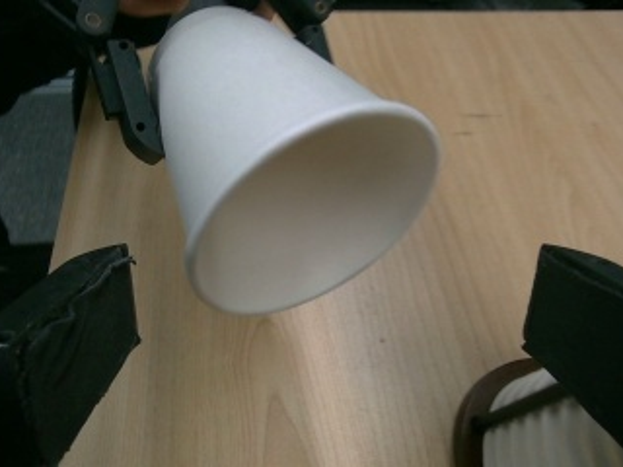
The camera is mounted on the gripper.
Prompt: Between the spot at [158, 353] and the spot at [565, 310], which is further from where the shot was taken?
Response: spot at [158, 353]

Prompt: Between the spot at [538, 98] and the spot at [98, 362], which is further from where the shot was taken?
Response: spot at [538, 98]

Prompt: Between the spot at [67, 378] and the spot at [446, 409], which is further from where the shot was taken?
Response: spot at [446, 409]

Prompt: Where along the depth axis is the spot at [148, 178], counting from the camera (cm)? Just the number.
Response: 28.8

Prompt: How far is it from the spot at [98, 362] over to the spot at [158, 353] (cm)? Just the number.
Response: 16.8

